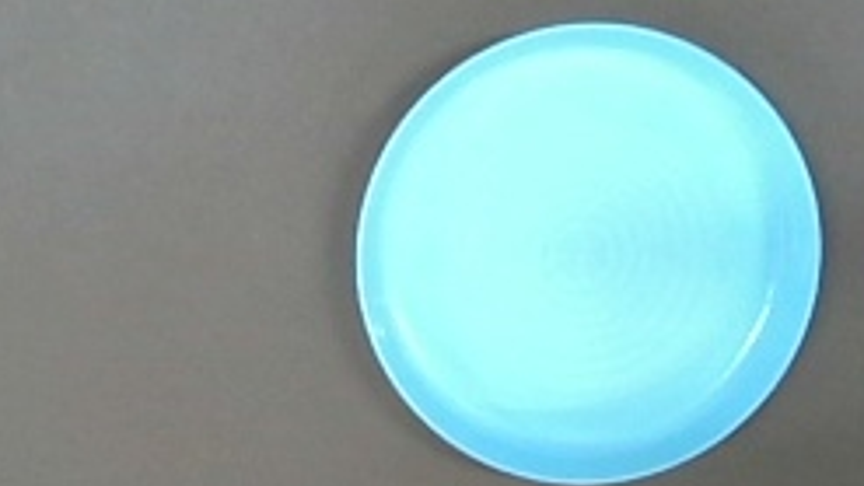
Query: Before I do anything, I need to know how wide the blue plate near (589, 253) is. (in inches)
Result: That'd be about 7.4 in.
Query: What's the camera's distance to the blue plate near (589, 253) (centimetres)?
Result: The depth is 55.8 cm.
